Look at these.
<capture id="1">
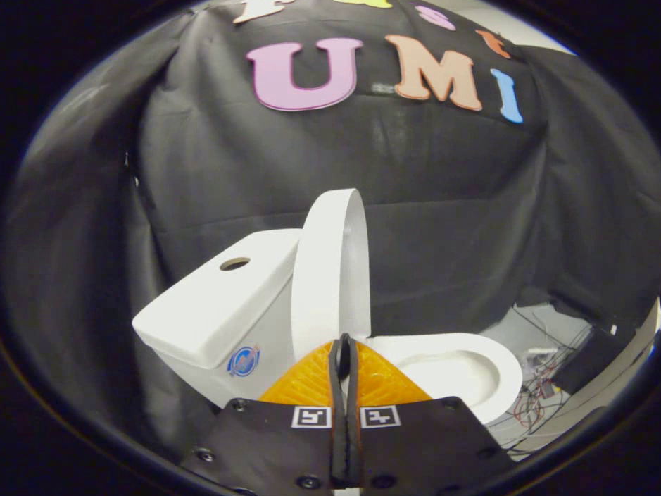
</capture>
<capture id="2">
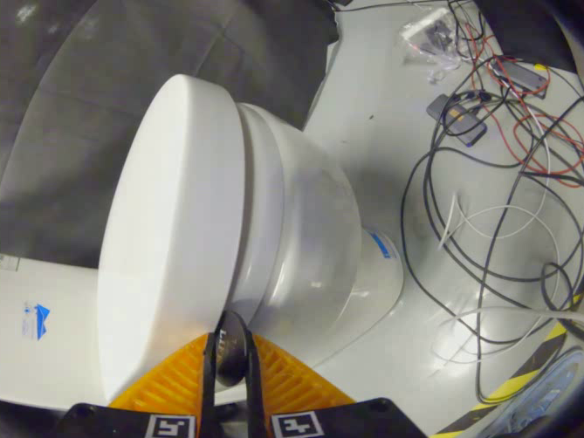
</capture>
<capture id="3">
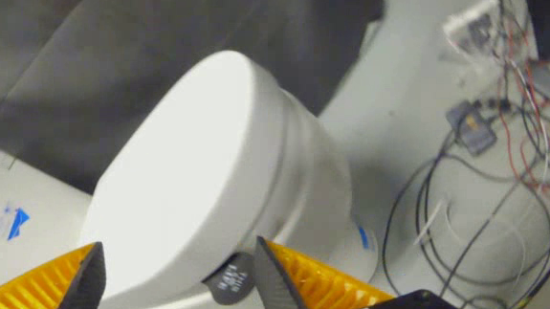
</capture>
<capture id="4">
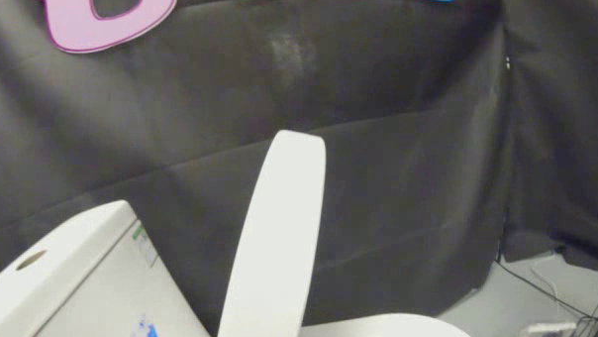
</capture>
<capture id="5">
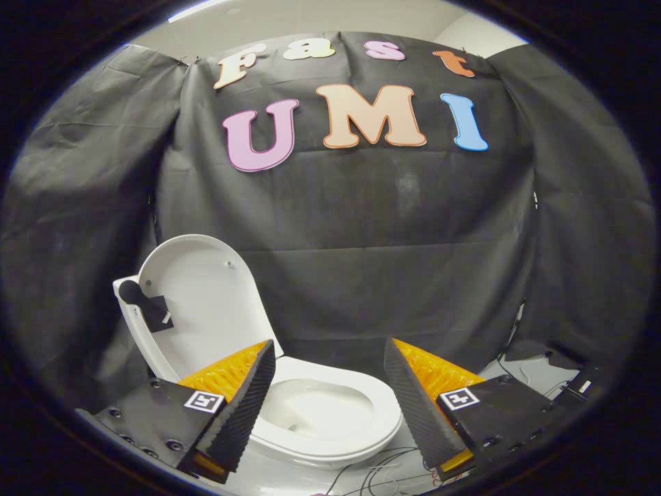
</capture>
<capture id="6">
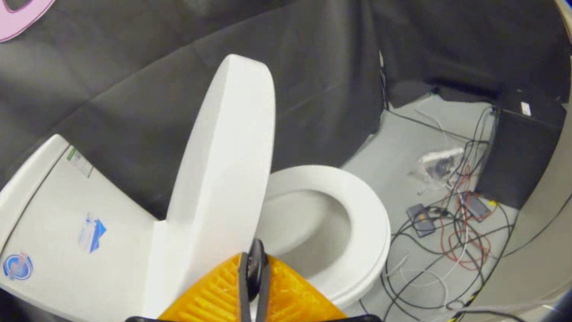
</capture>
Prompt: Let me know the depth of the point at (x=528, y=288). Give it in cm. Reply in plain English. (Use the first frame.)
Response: It's about 93.9 centimeters away.

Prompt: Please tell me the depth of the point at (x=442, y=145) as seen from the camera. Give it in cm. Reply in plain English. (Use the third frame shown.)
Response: Around 54.6 centimeters.

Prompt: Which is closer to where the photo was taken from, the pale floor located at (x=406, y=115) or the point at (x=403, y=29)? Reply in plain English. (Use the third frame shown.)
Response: The pale floor located at (x=406, y=115) is nearer the lens.

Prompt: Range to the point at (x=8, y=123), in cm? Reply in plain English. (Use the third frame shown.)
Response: It's 55.2 centimeters away.

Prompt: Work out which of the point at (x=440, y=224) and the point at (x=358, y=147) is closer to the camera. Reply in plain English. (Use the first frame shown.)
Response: It looks like the point at (x=358, y=147) is nearer.

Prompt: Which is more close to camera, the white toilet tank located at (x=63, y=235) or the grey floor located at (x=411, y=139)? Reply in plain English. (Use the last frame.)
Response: That's the white toilet tank.

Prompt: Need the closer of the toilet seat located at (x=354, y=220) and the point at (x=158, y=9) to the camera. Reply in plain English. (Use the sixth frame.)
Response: The toilet seat located at (x=354, y=220) is in front.

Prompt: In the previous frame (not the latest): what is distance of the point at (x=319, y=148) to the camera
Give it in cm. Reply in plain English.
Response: Close to 67.1 centimeters.

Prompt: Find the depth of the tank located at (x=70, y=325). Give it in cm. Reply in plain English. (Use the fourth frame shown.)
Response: It's 22.1 centimeters away.

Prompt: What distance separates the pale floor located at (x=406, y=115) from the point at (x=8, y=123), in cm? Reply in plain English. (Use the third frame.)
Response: About 93.3 centimeters, straight-line.

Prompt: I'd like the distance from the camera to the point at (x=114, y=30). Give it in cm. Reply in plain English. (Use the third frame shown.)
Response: Estimated at 58.5 centimeters.

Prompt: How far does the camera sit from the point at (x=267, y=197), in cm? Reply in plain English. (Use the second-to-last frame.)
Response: I'd say 72.8 centimeters.

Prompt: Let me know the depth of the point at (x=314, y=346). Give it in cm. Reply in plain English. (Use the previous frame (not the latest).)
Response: About 76.2 centimeters from the camera.

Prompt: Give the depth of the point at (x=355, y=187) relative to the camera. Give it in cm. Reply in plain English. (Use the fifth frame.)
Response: It's roughly 69.7 centimeters from the lens.

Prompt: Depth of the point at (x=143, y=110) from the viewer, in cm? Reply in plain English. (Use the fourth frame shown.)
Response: It's roughly 57.9 centimeters from the lens.

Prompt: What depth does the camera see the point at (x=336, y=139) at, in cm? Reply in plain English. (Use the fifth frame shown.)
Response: 65.2 centimeters from the camera.

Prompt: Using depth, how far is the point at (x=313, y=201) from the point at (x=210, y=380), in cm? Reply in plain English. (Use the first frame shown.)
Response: Looks like 53.2 centimeters.

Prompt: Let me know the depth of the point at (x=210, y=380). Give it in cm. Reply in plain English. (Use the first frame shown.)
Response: Estimated at 18.0 centimeters.

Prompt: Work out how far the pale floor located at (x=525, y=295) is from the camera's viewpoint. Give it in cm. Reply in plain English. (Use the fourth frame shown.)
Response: Its depth is about 82.9 centimeters.

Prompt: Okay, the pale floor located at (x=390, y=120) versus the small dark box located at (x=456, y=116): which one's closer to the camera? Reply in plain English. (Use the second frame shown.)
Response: The small dark box is closer.

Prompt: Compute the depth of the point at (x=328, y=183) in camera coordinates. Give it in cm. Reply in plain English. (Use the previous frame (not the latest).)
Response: Maybe 70.0 centimeters.

